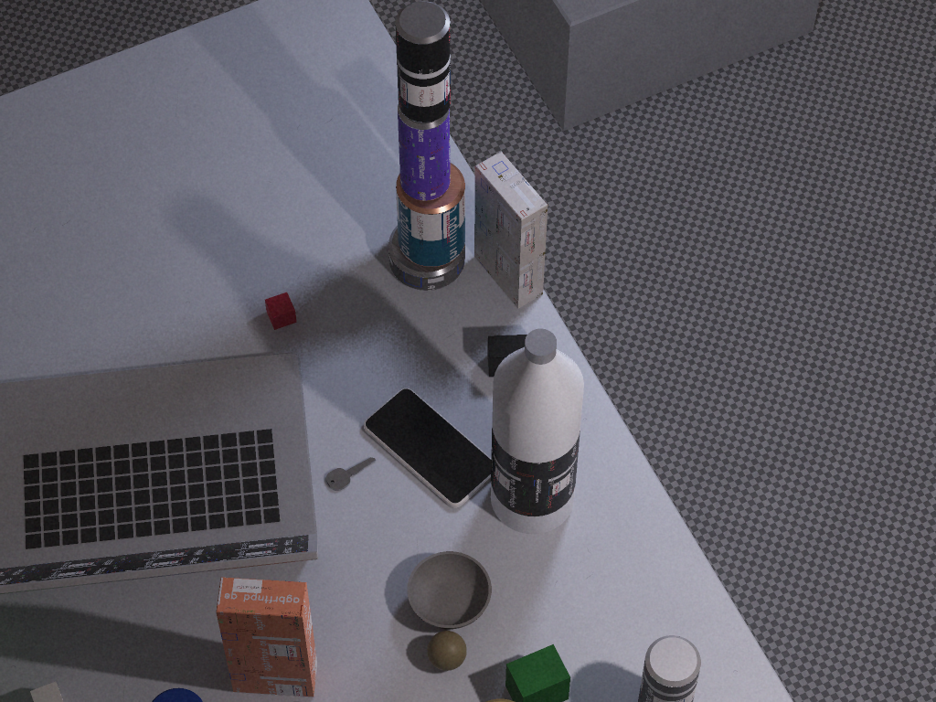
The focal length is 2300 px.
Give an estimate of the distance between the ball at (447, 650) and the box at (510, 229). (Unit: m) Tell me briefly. About 0.5 m, straight-line.
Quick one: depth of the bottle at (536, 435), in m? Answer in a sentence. That's 2.2 m.
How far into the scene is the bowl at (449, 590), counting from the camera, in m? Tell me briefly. Somewhere near 2.4 m.
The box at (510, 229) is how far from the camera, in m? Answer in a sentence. Its depth is about 2.4 m.
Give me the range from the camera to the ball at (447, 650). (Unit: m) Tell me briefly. Somewhere near 2.3 m.
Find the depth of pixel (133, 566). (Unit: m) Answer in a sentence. That's 2.2 m.
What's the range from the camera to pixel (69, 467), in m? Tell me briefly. Close to 2.4 m.
